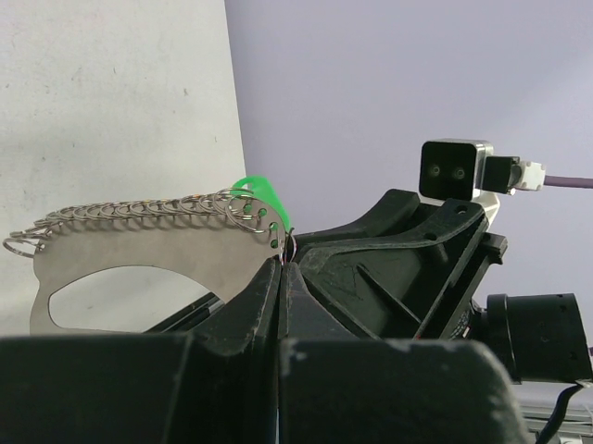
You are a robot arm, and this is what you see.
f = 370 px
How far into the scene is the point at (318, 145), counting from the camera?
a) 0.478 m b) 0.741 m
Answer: b
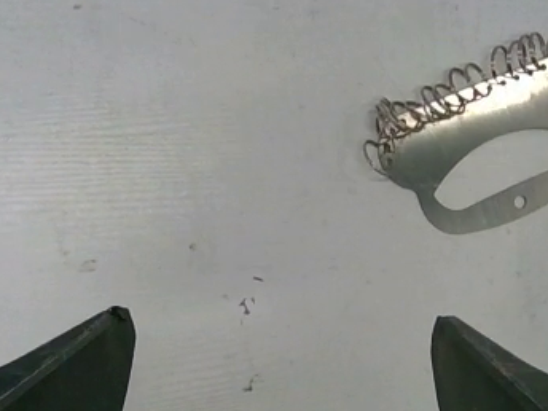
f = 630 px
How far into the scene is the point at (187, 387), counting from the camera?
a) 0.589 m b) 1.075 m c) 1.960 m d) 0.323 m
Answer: d
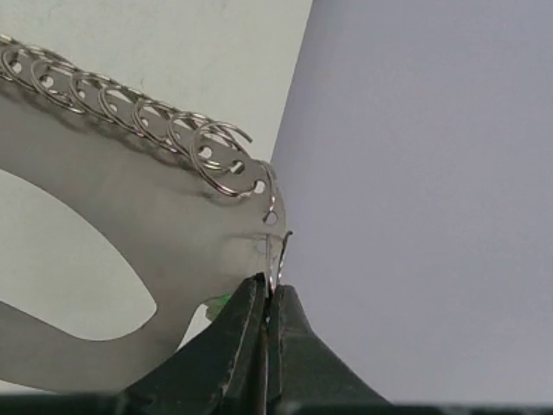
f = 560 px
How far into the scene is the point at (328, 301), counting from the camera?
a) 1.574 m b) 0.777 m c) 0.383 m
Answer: b
